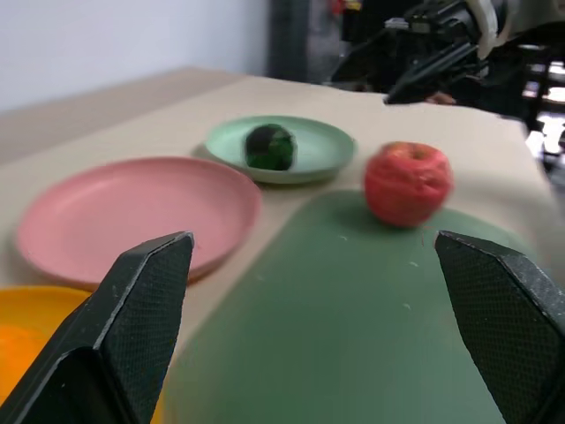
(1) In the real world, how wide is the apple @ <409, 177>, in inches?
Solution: That'd be about 2.9 inches.
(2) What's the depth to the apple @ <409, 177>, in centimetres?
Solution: Roughly 28.5 centimetres.
